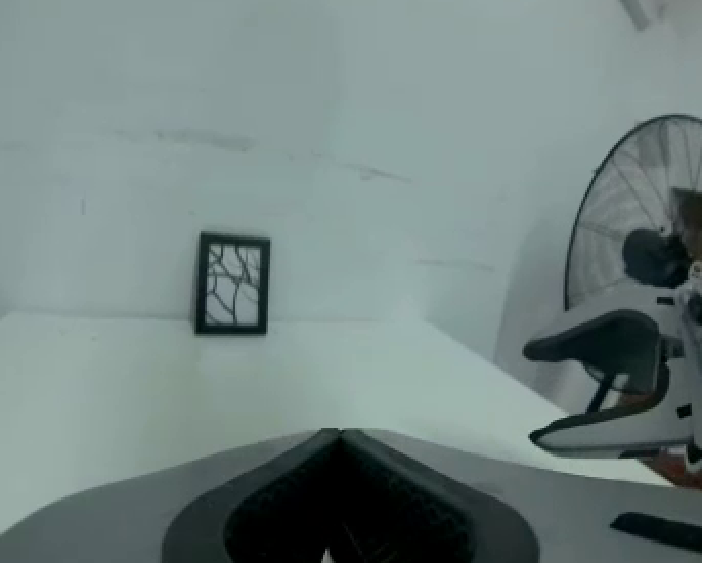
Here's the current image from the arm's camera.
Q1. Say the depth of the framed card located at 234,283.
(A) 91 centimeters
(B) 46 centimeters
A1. (B) 46 centimeters

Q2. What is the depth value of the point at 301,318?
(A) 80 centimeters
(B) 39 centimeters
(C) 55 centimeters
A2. (C) 55 centimeters

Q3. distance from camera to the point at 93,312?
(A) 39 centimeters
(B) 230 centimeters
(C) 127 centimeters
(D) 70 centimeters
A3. (A) 39 centimeters

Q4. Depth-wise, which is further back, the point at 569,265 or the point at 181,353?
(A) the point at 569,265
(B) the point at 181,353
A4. (A) the point at 569,265

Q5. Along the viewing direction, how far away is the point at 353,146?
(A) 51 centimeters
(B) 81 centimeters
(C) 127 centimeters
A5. (A) 51 centimeters

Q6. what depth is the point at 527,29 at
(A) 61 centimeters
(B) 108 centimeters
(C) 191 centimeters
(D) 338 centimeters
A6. (A) 61 centimeters

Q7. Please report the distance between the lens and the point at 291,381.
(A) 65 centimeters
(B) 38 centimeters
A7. (B) 38 centimeters

